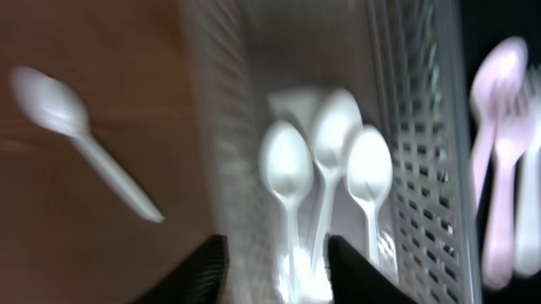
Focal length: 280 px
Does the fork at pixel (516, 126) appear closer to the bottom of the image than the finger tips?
no
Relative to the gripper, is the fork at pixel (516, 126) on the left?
no
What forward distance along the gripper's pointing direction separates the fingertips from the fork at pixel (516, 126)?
125 millimeters
